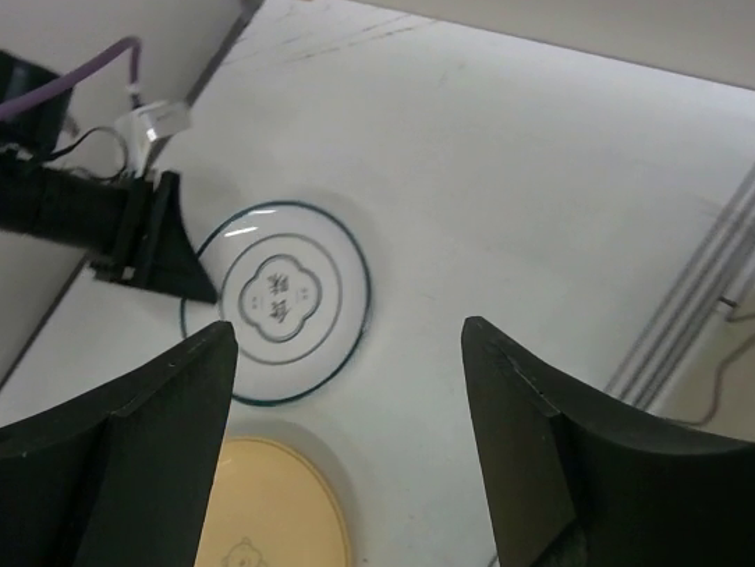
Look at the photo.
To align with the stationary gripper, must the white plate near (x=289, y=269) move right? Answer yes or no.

yes

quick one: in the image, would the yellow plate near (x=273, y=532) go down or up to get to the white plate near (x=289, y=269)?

up

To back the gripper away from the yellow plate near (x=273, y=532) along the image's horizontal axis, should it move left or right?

right

